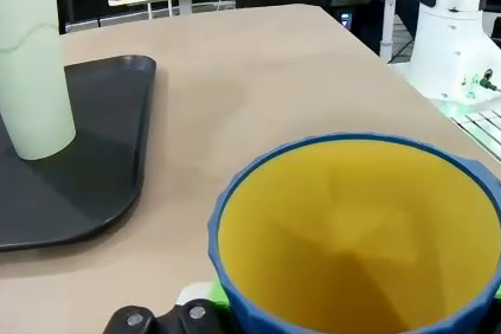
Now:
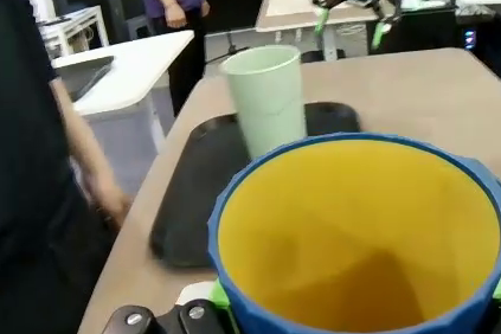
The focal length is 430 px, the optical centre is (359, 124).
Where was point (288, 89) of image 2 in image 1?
[29, 13]
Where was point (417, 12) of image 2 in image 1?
out of view
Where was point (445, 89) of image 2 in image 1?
[280, 41]
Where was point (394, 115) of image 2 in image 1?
[206, 68]
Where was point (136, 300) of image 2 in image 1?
out of view
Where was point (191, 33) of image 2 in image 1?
hidden
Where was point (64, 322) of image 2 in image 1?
out of view
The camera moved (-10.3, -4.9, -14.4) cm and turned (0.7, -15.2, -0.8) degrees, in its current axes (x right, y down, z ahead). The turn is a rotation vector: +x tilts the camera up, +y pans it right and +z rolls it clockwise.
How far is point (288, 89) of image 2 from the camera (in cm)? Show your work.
In image 1: (29, 13)
Lens distortion: too large to triangulate
Estimated depth ≈ 45.9 cm
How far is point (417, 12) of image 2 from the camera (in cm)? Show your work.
In image 1: out of view, so can't triangulate
Estimated depth ≈ 178.1 cm
